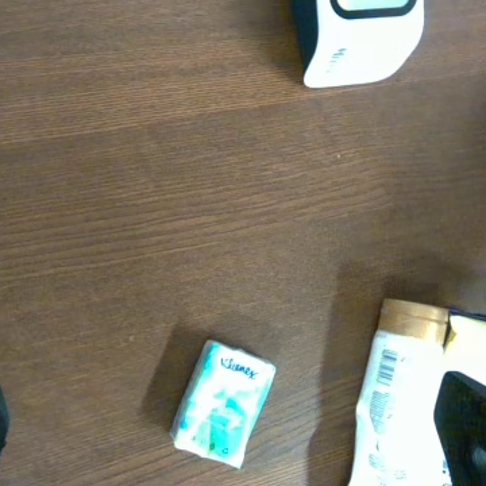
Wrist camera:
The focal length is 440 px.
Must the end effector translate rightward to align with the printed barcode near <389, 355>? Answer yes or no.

Yes

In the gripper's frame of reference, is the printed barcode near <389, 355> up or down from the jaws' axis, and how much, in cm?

15.1 cm down

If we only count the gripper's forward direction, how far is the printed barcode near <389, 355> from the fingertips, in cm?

19.2 cm

